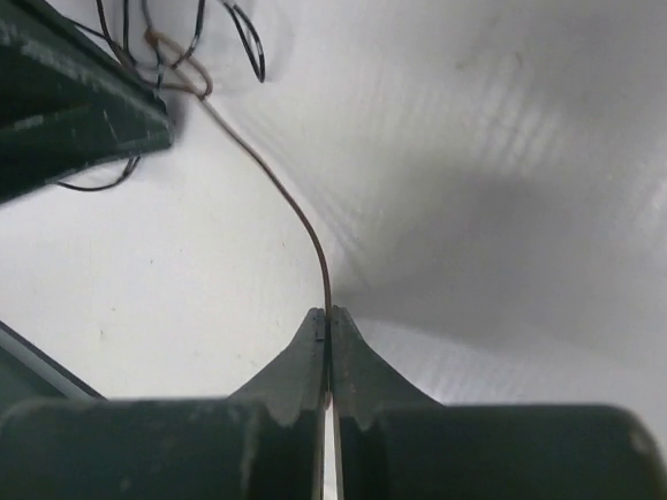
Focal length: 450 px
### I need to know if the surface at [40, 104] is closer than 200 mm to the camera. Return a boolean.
true

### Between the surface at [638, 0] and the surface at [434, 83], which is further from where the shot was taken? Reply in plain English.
Comparing how far the surface at [434, 83] and the surface at [638, 0] are from the camera, the farther is the surface at [434, 83].

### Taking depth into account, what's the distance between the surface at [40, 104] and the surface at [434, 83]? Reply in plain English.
The surface at [434, 83] lies at a distance from the surface at [40, 104] of about 110 mm.

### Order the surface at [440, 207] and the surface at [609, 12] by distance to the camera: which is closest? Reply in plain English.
From the camera's viewpoint, the closer of the surface at [440, 207] and the surface at [609, 12] is the surface at [609, 12].

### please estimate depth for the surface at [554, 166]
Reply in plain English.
The surface at [554, 166] lies at roughly 114 mm from the camera.

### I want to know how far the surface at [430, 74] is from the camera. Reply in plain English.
From where the picture was taken, the surface at [430, 74] is about 123 mm away.

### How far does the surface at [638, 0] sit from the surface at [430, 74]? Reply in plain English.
The 3D distance between the surface at [430, 74] and the surface at [638, 0] comes to 47 mm.

